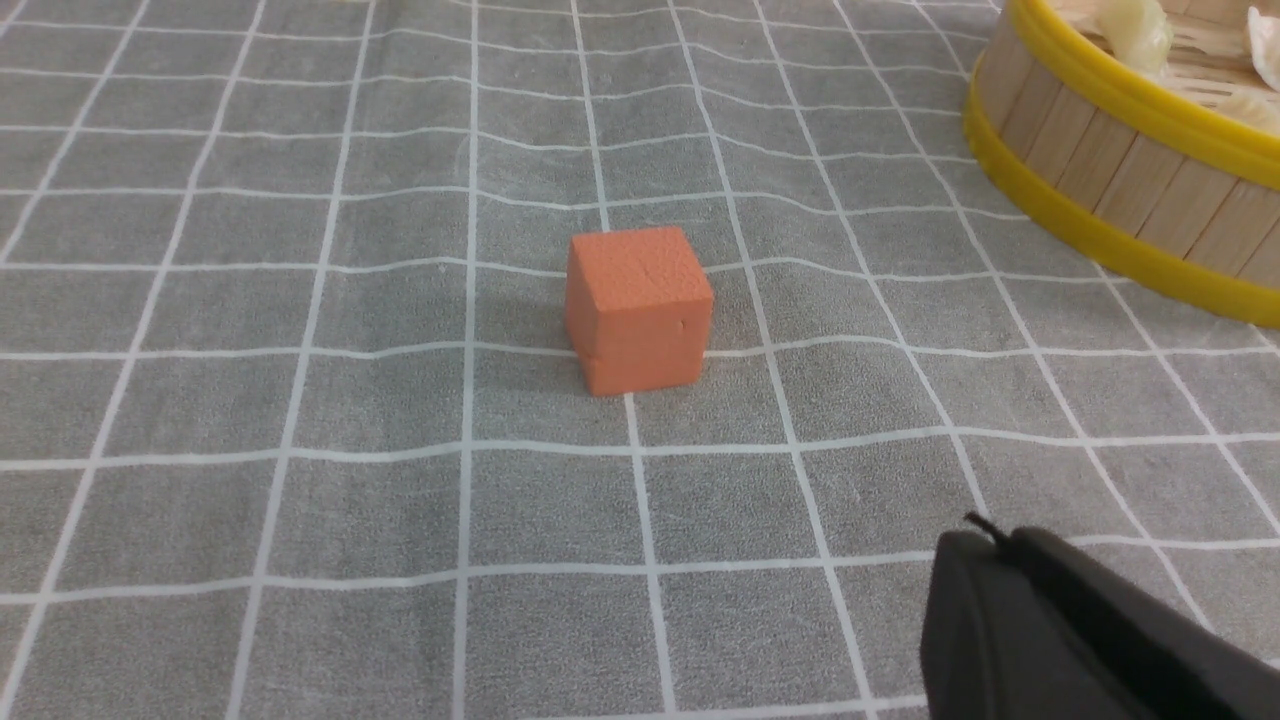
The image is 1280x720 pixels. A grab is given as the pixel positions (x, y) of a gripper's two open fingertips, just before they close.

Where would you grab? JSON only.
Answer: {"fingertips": [[538, 342], [718, 320]]}

